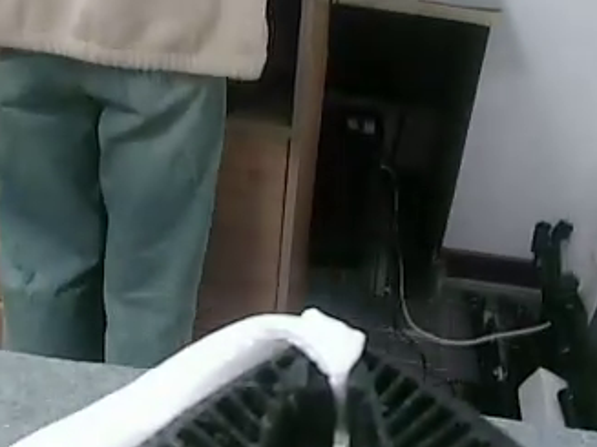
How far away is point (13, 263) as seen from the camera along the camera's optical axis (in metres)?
1.179

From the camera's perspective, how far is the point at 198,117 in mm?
1024

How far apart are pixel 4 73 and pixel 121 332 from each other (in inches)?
15.24

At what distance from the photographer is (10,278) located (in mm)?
1192

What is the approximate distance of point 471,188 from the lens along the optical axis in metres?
1.833

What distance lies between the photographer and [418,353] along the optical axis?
1601 mm

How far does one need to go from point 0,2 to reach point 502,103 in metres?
1.080

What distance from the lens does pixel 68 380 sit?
1.860 ft

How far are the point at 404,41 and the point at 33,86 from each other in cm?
79.4

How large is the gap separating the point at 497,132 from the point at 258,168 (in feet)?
2.267

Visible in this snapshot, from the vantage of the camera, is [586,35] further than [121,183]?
Yes

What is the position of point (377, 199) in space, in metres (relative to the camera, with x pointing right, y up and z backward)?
(0.171, 0.052, -1.799)

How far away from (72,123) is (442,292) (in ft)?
3.076

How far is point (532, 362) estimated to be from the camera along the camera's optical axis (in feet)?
5.224

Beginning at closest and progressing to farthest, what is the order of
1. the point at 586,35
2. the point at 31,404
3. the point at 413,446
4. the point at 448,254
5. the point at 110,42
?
the point at 413,446 < the point at 31,404 < the point at 110,42 < the point at 586,35 < the point at 448,254

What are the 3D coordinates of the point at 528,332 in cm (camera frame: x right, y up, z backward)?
(45.7, -21.9, -161.9)

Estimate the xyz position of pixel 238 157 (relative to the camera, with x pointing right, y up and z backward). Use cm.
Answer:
(-9.0, 9.9, -125.5)

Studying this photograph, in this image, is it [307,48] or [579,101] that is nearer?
[307,48]

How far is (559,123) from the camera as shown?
5.490 feet

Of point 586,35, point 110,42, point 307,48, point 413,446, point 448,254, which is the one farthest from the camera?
point 448,254

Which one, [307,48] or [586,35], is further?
[586,35]

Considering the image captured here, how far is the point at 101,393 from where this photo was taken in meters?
0.559

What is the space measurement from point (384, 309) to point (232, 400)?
1.603 m
